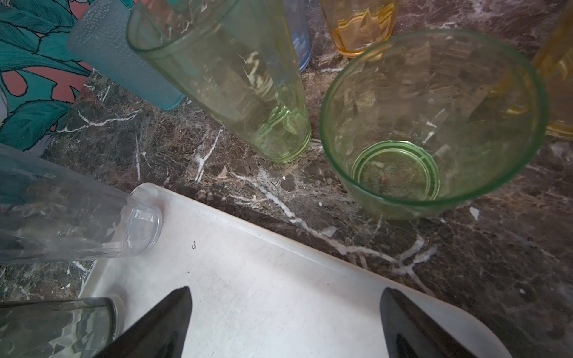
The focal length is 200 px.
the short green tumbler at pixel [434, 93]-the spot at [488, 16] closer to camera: the short green tumbler at pixel [434, 93]
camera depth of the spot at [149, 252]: 23.9 centimeters
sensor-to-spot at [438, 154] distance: 15.1 centimeters
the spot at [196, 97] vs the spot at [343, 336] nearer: the spot at [196, 97]
